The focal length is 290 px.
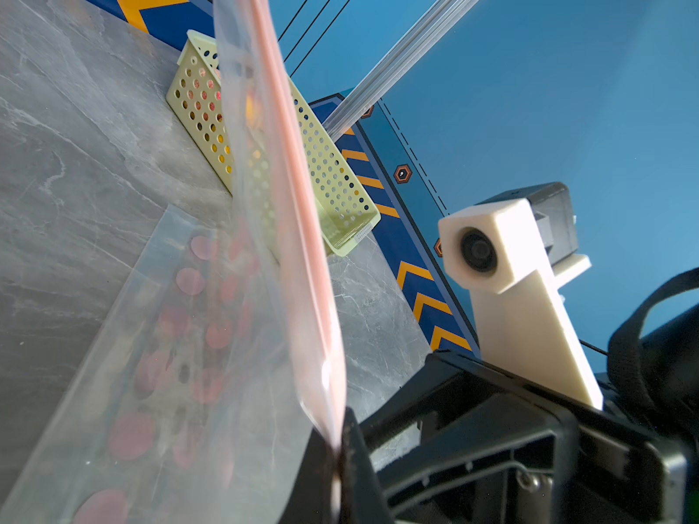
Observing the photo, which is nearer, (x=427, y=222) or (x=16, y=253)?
(x=16, y=253)

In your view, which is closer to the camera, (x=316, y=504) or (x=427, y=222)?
(x=316, y=504)

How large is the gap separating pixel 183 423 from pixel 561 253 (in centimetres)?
25.8

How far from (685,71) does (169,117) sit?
31.01 inches

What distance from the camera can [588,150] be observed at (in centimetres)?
55.6

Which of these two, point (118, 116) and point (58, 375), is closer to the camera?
point (58, 375)

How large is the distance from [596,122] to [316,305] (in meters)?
0.70

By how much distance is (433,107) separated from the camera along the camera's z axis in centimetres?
68.9

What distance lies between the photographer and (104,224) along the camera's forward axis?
0.24 meters

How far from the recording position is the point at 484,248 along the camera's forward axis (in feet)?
0.41

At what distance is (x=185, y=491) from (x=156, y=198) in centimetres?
23.7

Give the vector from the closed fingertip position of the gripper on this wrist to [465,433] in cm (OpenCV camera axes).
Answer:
(4.5, 0.9, 1.3)

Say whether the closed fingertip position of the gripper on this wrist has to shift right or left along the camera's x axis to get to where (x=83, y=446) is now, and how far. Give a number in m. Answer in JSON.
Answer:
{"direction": "left", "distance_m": 0.156}

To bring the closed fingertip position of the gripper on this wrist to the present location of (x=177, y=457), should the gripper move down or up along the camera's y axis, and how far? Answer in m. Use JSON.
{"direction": "down", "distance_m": 0.081}

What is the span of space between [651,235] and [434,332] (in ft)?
1.37

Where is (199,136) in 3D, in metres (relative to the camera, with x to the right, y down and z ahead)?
(-0.185, -0.145, 0.354)

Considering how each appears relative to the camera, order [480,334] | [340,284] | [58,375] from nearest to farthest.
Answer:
[480,334]
[58,375]
[340,284]

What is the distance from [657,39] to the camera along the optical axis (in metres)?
0.51

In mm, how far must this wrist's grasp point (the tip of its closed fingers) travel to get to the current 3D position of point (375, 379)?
352

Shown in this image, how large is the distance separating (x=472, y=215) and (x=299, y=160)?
0.07 meters

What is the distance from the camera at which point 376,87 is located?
73.0cm

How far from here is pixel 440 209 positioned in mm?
692

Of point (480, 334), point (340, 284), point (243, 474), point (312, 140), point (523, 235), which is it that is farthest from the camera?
point (312, 140)

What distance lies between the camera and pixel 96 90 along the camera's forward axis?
0.29 metres

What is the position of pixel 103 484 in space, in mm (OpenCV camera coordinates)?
(-147, 125, 172)

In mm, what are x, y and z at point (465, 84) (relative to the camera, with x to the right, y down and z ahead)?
(255, -368, 652)

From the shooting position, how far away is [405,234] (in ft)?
2.41
